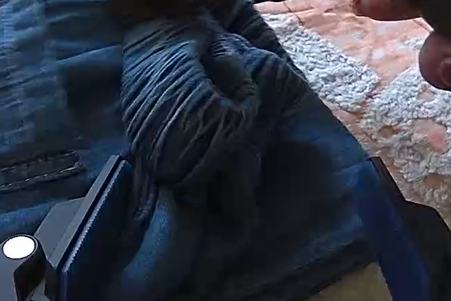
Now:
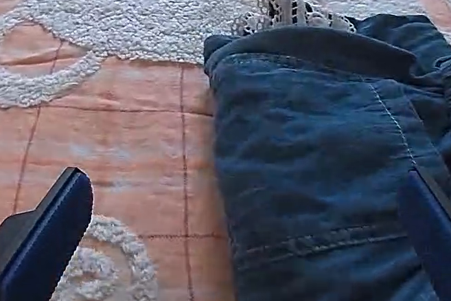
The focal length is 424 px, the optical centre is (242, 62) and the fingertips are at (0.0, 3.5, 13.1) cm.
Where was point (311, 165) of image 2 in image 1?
out of view
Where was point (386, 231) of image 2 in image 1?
out of view
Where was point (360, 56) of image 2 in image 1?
out of view
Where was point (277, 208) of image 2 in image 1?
out of view
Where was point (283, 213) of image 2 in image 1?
out of view
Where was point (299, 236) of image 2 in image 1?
out of view
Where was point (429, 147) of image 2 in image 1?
[44, 65]
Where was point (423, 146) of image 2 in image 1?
[37, 65]
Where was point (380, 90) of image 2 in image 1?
[13, 7]
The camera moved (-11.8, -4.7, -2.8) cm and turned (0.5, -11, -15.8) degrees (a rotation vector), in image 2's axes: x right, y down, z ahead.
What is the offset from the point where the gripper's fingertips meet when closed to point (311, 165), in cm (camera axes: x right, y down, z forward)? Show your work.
Same point in image 1: out of view, so can't triangulate
Estimated depth ~ 15.9 cm
Right of the camera ~ 2.7 cm
Down from the camera ~ 4.0 cm
From the fingertips = (right, down, depth) - fingertips = (2.7, 4.0, 15.9) - (0.0, 3.5, 13.1) = (2.7, 0.5, 2.8) cm
Would closing now pinch that exact spot? no
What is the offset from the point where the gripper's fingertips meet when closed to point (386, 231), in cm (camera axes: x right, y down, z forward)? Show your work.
Same point in image 1: out of view, so can't triangulate
Estimated depth ~ 13.8 cm
Right of the camera ~ 5.2 cm
Down from the camera ~ 6.1 cm
From the fingertips = (right, down, depth) - fingertips = (5.2, 6.1, 13.8) - (0.0, 3.5, 13.1) = (5.2, 2.6, 0.7) cm
Would closing now pinch that exact spot? no
